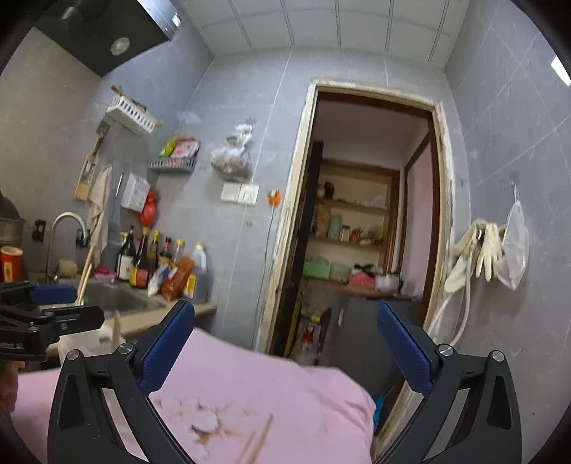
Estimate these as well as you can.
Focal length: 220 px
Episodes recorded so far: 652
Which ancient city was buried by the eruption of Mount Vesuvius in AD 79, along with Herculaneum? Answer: Pompeii
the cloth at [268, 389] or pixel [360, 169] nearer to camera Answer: The cloth at [268, 389]
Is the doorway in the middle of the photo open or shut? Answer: open
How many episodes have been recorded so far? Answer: 652 episodes
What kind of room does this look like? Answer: a kitchen
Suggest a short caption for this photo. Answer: Gripper at work in a tiled kitchen
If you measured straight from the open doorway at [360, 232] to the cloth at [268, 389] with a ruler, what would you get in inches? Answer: 78.3 inches
